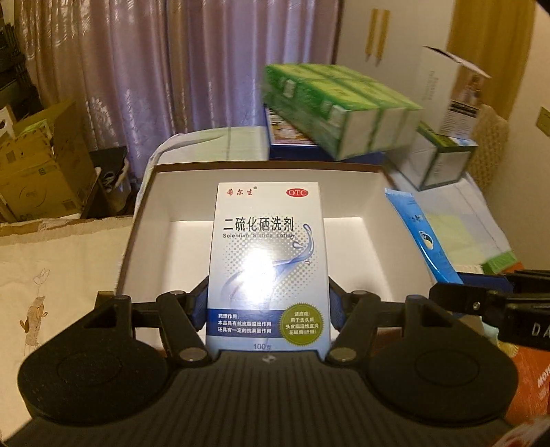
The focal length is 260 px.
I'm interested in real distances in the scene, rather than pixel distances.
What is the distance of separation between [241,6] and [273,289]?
138.6 cm

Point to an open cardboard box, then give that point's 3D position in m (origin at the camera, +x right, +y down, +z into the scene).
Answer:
[369,193], at (0.167, -0.043, 0.403)

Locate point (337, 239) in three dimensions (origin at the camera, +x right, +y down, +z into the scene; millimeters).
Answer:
(113, 34, 411)

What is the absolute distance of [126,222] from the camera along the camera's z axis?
0.758m

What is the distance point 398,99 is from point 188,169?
0.418 meters

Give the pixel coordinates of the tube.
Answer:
(420, 234)

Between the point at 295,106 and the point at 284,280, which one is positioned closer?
the point at 284,280

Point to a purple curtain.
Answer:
[165,69]

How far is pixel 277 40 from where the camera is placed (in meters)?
1.098

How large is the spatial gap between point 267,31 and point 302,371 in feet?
4.657

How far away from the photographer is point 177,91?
1.185 metres

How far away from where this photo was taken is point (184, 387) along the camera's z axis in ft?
0.155

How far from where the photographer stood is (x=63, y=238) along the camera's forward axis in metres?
0.691

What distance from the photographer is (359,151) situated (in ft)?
1.389

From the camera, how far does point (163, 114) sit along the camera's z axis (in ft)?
4.334

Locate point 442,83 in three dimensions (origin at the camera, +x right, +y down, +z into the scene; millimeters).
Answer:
(375, -292, 401)

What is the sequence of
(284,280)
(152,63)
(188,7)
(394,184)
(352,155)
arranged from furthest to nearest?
(152,63)
(188,7)
(352,155)
(394,184)
(284,280)

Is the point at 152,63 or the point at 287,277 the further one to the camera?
the point at 152,63

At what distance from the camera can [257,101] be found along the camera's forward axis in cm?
136.7

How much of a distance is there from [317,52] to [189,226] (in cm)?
129.8
